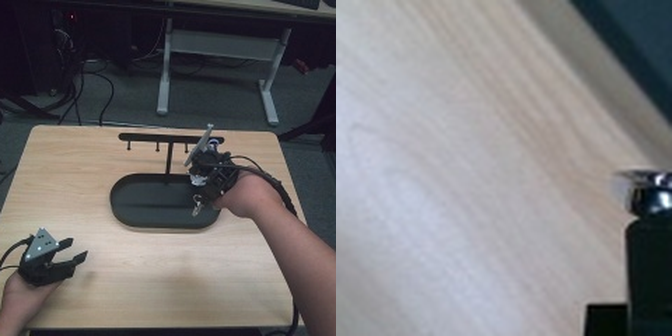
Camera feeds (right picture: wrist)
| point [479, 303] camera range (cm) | 27.0 |
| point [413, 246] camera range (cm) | 27.4 |
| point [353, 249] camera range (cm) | 27.8 |
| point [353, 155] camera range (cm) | 27.7 |
